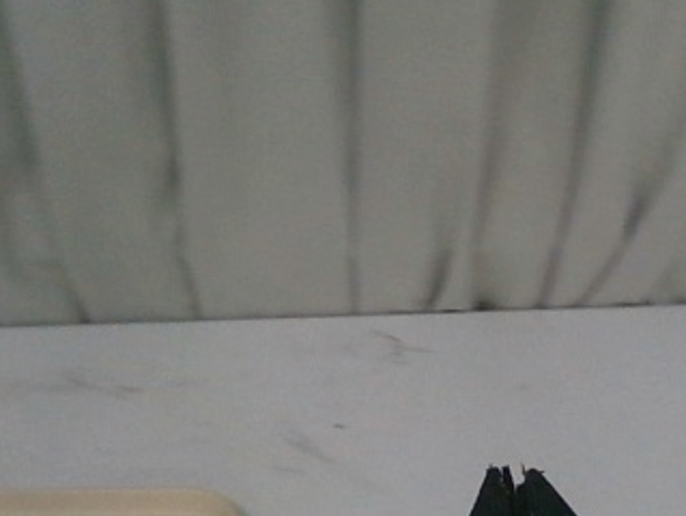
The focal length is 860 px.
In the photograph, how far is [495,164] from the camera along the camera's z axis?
488 mm

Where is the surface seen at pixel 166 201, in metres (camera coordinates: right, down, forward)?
(-0.100, -0.032, 0.504)

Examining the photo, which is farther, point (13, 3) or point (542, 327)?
point (542, 327)

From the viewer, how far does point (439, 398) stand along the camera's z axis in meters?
0.50

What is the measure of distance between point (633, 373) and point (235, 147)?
27.2cm

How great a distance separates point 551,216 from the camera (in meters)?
0.51

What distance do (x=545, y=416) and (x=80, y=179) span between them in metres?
0.29

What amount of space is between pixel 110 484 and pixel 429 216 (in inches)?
9.14

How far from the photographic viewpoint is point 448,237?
52.3 centimetres

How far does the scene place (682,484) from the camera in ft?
1.41

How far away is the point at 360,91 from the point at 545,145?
0.369 feet

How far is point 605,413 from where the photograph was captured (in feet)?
1.58

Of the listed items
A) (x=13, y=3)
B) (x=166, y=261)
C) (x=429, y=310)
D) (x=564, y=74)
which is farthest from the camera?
(x=429, y=310)

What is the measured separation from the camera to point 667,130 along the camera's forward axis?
1.536 ft

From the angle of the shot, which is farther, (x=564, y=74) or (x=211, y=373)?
(x=211, y=373)

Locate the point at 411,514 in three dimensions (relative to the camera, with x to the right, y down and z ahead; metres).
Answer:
(0.035, 0.130, 0.425)

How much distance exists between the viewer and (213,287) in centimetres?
55.2

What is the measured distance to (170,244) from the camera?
0.53m

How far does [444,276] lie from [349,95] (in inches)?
5.63

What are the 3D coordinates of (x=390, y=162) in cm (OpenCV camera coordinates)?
(2.7, -5.3, 48.3)

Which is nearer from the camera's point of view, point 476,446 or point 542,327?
point 476,446

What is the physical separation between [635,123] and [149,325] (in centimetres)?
33.5

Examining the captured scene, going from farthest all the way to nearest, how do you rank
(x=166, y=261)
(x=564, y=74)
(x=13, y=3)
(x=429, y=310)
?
(x=429, y=310) > (x=166, y=261) > (x=564, y=74) > (x=13, y=3)
